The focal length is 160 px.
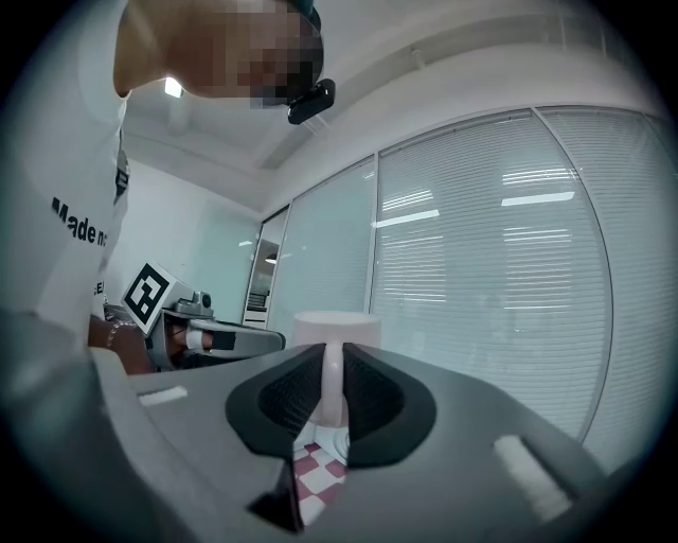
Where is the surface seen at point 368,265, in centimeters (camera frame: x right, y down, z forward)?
(17.9, -2.1, 97.8)

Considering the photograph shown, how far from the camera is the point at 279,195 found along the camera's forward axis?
2.317 metres

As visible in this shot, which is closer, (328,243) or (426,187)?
(426,187)

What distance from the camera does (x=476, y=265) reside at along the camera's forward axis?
23.35 inches

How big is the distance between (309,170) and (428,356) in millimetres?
2211

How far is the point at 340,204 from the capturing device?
130.5cm

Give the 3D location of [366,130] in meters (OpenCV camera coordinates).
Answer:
(0.274, -1.411, 1.324)

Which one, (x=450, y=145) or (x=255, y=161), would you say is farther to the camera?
(x=255, y=161)

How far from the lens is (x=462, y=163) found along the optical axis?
0.697 metres

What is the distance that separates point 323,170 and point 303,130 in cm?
121.6

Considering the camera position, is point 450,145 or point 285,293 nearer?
point 450,145

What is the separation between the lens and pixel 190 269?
1.850 metres

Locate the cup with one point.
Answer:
(334,334)

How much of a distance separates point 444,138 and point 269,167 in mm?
3105

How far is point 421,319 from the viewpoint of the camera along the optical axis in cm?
70.6

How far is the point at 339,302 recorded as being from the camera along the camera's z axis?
3.500 feet

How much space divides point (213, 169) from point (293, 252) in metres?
2.378

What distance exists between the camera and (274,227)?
236.2 centimetres
